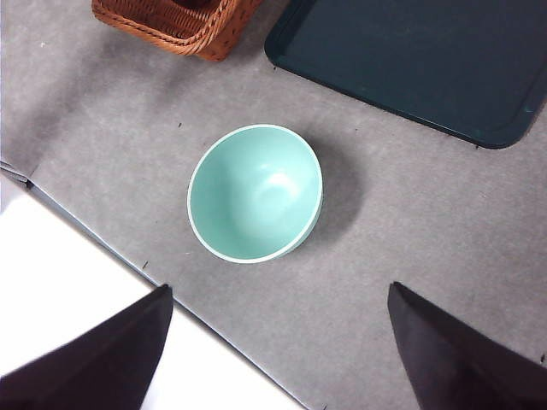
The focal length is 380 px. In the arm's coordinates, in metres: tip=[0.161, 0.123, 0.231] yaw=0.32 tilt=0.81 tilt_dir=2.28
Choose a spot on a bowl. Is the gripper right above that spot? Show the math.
Bowl: pixel (255, 193)
Spot straight below the gripper: (375, 330)
Error right in the image ≈ -0.104 m
Error up in the image ≈ 0.126 m
Image right, in the arm's axes = (cos(yaw), sin(yaw)) = (cos(0.32), sin(0.32)) = (0.949, 0.315)
Image up, in the arm's axes = (-sin(yaw), cos(yaw)) = (-0.315, 0.949)
Move = error right × image right + error up × image up = -0.104 × (0.949, 0.315) + 0.126 × (-0.315, 0.949) = (-0.138, 0.087) m
New position = tip + move = (0.161, 0.123) + (-0.138, 0.087) = (0.023, 0.210) m
Distance to move = √((-0.138)² + 0.087²) = 0.163 m
Lined up (within 0.02 m)? 0.163 ≥ 0.02, so no
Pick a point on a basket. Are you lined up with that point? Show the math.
Basket: pixel (175, 20)
Spot straight below the gripper: (375, 330)
Error right in the image ≈ -0.207 m
Error up in the image ≈ 0.357 m
Image right, in the arm's axes = (cos(yaw), sin(yaw)) = (cos(0.32), sin(0.32)) = (0.949, 0.315)
Image up, in the arm's axes = (-sin(yaw), cos(yaw)) = (-0.315, 0.949)
Move = error right × image right + error up × image up = -0.207 × (0.949, 0.315) + 0.357 × (-0.315, 0.949) = (-0.309, 0.274) m
New position = tip + move = (0.161, 0.123) + (-0.309, 0.274) = (-0.148, 0.397) m
Distance to move = √((-0.309)² + 0.274²) = 0.413 m
Lined up (within 0.02 m)? 0.413 ≥ 0.02, so no
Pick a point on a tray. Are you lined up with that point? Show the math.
Tray: pixel (419, 60)
Spot straight below the gripper: (375, 330)
Error right in the image ≈ 0.058 m
Error up in the image ≈ 0.237 m
Image right, in the arm's axes = (cos(yaw), sin(yaw)) = (cos(0.32), sin(0.32)) = (0.949, 0.315)
Image up, in the arm's axes = (-sin(yaw), cos(yaw)) = (-0.315, 0.949)
Move = error right × image right + error up × image up = 0.058 × (0.949, 0.315) + 0.237 × (-0.315, 0.949) = (-0.020, 0.243) m
New position = tip + move = (0.161, 0.123) + (-0.020, 0.243) = (0.141, 0.366) m
Distance to move = √((-0.020)² + 0.243²) = 0.244 m
Lined up (within 0.02 m)? 0.244 ≥ 0.02, so no
